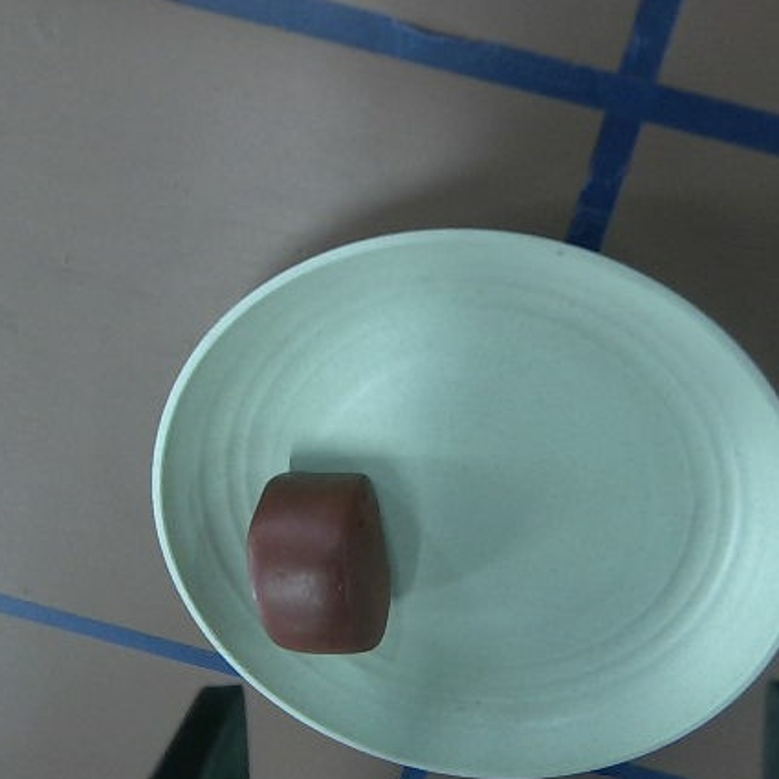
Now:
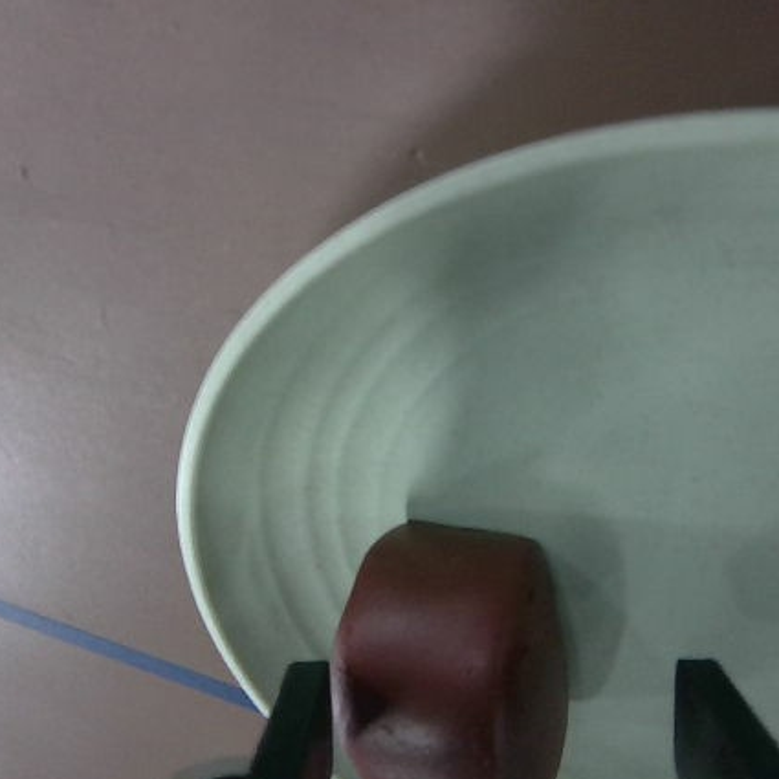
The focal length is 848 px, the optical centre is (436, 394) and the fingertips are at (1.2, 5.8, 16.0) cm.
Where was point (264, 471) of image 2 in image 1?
[204, 440]
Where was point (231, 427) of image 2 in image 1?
[188, 409]
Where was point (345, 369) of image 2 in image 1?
[258, 370]
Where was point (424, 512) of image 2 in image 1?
[300, 464]
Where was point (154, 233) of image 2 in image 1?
[145, 294]
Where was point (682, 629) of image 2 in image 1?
[452, 527]
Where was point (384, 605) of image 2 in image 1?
[277, 509]
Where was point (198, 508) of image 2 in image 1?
[165, 467]
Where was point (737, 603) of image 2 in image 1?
[480, 505]
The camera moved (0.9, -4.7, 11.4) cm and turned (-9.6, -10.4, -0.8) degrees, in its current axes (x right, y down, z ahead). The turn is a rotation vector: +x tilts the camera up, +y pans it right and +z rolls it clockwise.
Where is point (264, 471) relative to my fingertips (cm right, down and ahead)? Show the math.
Same point in image 1: (204, 440)
Lens distortion: small
With the camera's turn undone = (204, 440) rotated by (9.6, 10.4, 0.8) degrees = (363, 296)
Parallax in y = 296 - 471 = -175 px
Pixels from centre = 296 - 394 = -98 px
Depth = (focal length × move down - pixels from centre × move ahead) / parallax = (848 × (-4.7) - (-98) × 11.4) / (-175) = (-3985.6 - (-1117.2)) / (-175) = -2868.4 / (-175) = 16.4 cm
Right of the camera = (x - centre x) × depth / focal length = (264 - 436) × 16.4 / 848 = -3.3 cm
Down from the camera = (y - centre y) × depth / focal length = (471 - 394) × 16.4 / 848 = 1.5 cm
Offset = (right, down, depth) - fingertips = (-3.3, 1.5, 16.4) - (1.2, 5.8, 16.0) = (-4.5, -4.3, 0.4) cm
Between the fingers? no
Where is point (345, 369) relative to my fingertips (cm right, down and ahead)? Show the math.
Same point in image 1: (258, 370)
Lens distortion: small
With the camera's turn undone = (258, 370) rotated by (9.6, 10.4, 0.8) degrees = (414, 226)
Parallax in y = 226 - 369 = -143 px
Pixels from centre = 226 - 394 = -168 px
Depth = (focal length × move down - pixels from centre × move ahead) / parallax = (848 × (-4.7) - (-168) × 11.4) / (-143) = (-3985.6 - (-1915.2)) / (-143) = -2070.4 / (-143) = 14.5 cm
Right of the camera = (x - centre x) × depth / focal length = (345 - 436) × 14.5 / 848 = -1.6 cm
Down from the camera = (y - centre y) × depth / focal length = (369 - 394) × 14.5 / 848 = -0.4 cm
Offset = (right, down, depth) - fingertips = (-1.6, -0.4, 14.5) - (1.2, 5.8, 16.0) = (-2.8, -6.2, -1.5) cm
Between the fingers? no
